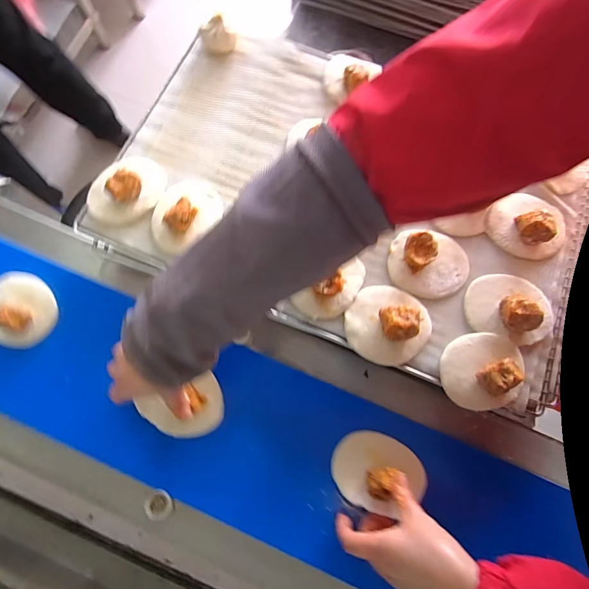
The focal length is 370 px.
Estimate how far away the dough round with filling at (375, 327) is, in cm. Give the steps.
Opposite edges: (344, 326), (432, 326)
Physical size: about 10.2 cm
Size in the image = 432 - 344 = 88 px
Distance = focal length * physical size / size in the image = 370 * 10.2 / 88 = 42.9 cm
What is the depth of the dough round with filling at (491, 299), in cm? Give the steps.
Opposite edges: (463, 311), (553, 311)
Physical size: about 10.6 cm
Size in the image = 553 - 463 = 90 px
Distance = focal length * physical size / size in the image = 370 * 10.6 / 90 = 43.6 cm
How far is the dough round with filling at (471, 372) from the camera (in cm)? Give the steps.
Opposite edges: (439, 371), (524, 371)
Physical size: about 9.6 cm
Size in the image = 524 - 439 = 85 px
Distance = focal length * physical size / size in the image = 370 * 9.6 / 85 = 41.8 cm
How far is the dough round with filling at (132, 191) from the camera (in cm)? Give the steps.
Opposite edges: (88, 191), (165, 191)
Physical size: about 9.8 cm
Size in the image = 165 - 88 = 77 px
Distance = focal length * physical size / size in the image = 370 * 9.8 / 77 = 47.1 cm
